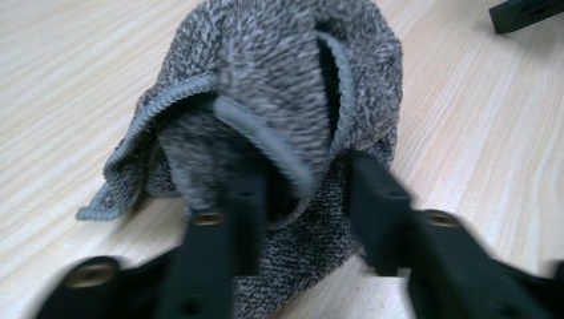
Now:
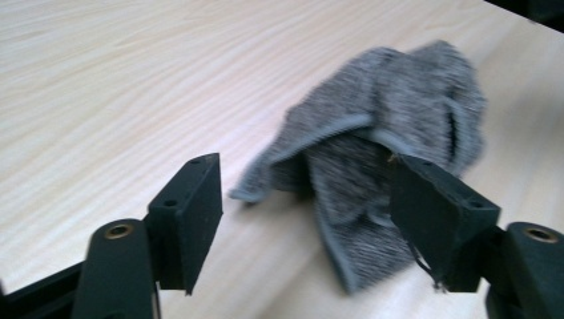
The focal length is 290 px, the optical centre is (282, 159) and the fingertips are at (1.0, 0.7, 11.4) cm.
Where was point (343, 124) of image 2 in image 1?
[169, 95]
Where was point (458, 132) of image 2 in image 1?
[341, 83]
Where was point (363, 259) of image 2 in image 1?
[251, 280]
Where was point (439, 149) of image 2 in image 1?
[315, 114]
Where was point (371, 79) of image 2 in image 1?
[216, 22]
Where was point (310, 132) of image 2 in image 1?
[139, 114]
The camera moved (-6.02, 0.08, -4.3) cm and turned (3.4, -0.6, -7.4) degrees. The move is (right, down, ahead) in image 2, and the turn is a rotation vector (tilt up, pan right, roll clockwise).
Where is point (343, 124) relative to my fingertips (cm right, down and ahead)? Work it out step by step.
Same point in image 1: (169, 95)
Lens distortion: small
With the camera's turn undone = (169, 95) rotated by (-3.4, 0.6, 7.4) degrees = (182, 99)
Shift in x = 182 - 343 = -161 px
Pixels from centre = 182 - 282 = -100 px
Depth = (focal length × move right - pixels from centre × move ahead) / shift = (290 × (-6.02) - (-100) × (-4.3)) / (-161) = (-1745.8 - 430) / (-161) = -2175.8 / (-161) = 13.5 cm
Right of the camera = (x - centre x) × depth / focal length = (343 - 282) × 13.5 / 290 = 2.8 cm
Down from the camera = (y - centre y) × depth / focal length = (124 - 159) × 13.5 / 290 = -1.6 cm
From the fingertips = (right, down, depth) - fingertips = (2.8, -1.6, 13.5) - (1.0, 0.7, 11.4) = (1.8, -2.3, 2.1) cm
Between the fingers? no
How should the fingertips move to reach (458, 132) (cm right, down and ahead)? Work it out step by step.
Same point in image 1: (341, 83)
Lens distortion: small
With the camera's turn undone = (341, 83) rotated by (-3.4, 0.6, 7.4) degrees = (351, 109)
Shift in x = 351 - 458 = -107 px
Pixels from centre = 351 - 282 = 69 px
Depth = (focal length × move right - pixels from centre × move ahead) / shift = (290 × (-6.02) - 69 × (-4.3)) / (-107) = (-1745.8 - (-296.7)) / (-107) = -1449.1 / (-107) = 13.5 cm
Right of the camera = (x - centre x) × depth / focal length = (458 - 282) × 13.5 / 290 = 8.2 cm
Down from the camera = (y - centre y) × depth / focal length = (132 - 159) × 13.5 / 290 = -1.3 cm
From the fingertips = (right, down, depth) - fingertips = (8.2, -1.3, 13.5) - (1.0, 0.7, 11.4) = (7.2, -2.0, 2.1) cm
Between the fingers? no
